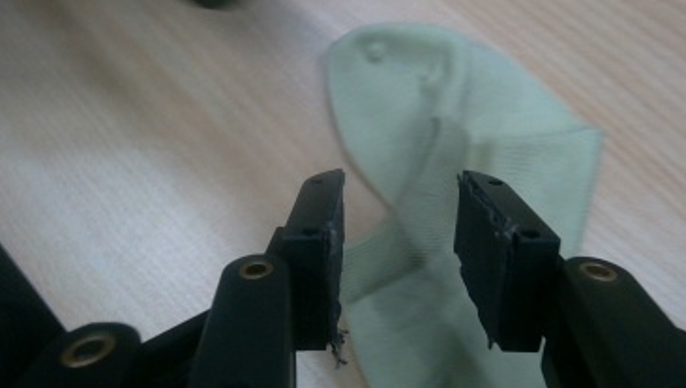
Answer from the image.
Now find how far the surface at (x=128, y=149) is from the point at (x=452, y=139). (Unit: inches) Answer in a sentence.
The vector from the point at (x=452, y=139) to the surface at (x=128, y=149) has a length of 4.6 inches.

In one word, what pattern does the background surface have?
Woodgrain

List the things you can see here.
A black two-fingered gripper, a pale green fabric item, a light wood-look surface and part of a dark object at the top edge.

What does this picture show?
Two black gripper fingers are held over a pale green piece of folded fabric lying on a light wood-look surface.

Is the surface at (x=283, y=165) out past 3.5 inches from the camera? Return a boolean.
true

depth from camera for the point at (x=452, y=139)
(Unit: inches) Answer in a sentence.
By my estimate, the point at (x=452, y=139) is 5.8 inches from the camera.

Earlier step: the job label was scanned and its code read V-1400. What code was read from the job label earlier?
The job label's code was V-1400.

